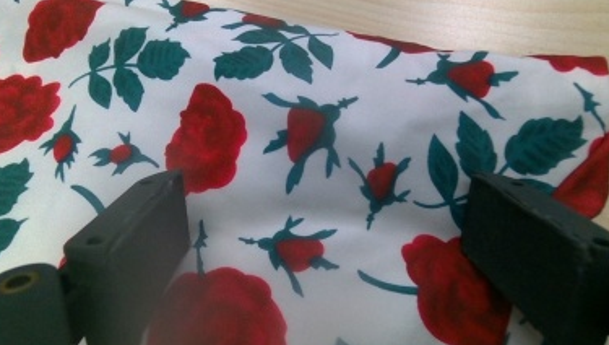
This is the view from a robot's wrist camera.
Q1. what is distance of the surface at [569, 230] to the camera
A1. It's 63 mm away.

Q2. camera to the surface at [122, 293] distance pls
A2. I'd say 61 mm.

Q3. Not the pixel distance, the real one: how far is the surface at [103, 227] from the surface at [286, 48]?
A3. It comes to 80 mm.

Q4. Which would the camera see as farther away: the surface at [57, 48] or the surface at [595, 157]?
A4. I think the surface at [57, 48].

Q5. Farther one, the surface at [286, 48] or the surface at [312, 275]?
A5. My answer is the surface at [286, 48].

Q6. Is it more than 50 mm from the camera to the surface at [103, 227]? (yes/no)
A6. Yes.

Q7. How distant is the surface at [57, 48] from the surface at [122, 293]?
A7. Looks like 107 mm.

